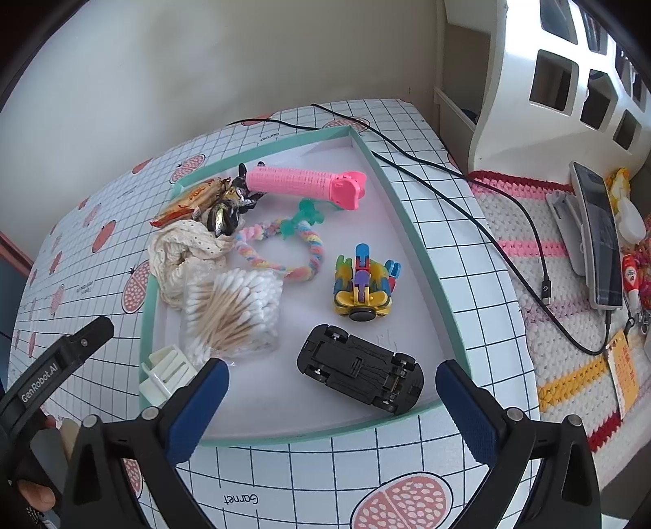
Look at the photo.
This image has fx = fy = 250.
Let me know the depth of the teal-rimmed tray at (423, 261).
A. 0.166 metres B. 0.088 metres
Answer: A
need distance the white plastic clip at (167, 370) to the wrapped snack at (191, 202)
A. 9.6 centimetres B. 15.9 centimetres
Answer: B
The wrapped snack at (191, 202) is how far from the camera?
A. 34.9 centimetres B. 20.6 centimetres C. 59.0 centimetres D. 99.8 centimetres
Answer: B
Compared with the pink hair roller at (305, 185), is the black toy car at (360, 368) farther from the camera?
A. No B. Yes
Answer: A
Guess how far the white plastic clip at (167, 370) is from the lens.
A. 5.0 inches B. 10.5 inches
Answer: A
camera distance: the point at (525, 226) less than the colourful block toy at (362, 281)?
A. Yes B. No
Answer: B
